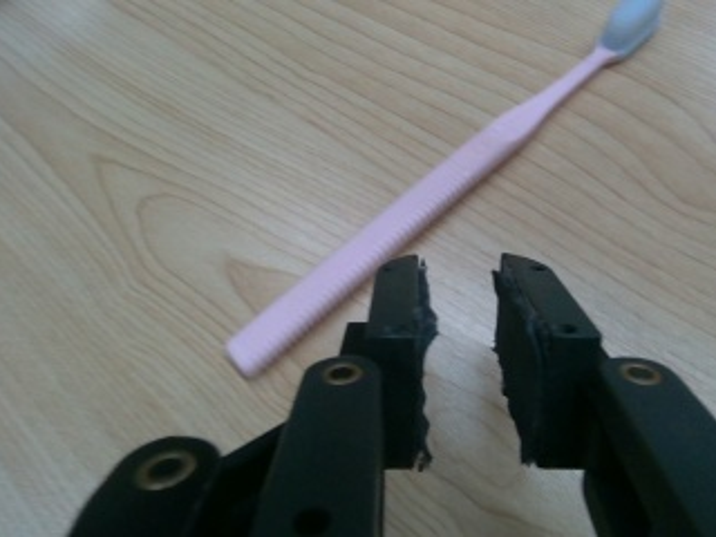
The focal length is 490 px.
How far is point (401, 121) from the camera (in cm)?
16.9
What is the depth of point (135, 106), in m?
0.185
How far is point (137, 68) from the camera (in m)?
0.194
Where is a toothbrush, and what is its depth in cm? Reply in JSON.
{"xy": [291, 316], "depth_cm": 13.4}
